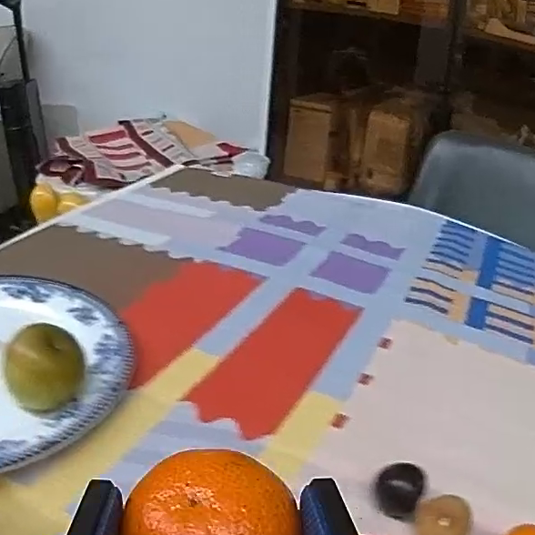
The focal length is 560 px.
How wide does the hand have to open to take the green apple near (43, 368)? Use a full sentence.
The true width of the green apple near (43, 368) is 0.046 metres.
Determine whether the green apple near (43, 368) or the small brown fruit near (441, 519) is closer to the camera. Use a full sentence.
In this photo, of the green apple near (43, 368) and the small brown fruit near (441, 519), the one closer to the camera is the small brown fruit.
